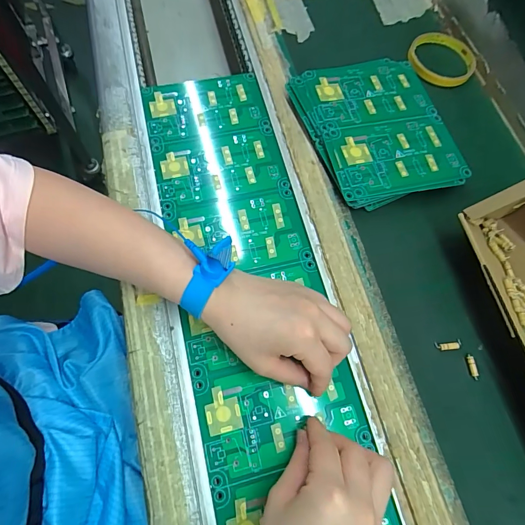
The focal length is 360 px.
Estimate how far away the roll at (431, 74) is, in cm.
45.8
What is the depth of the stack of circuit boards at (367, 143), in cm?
39.5
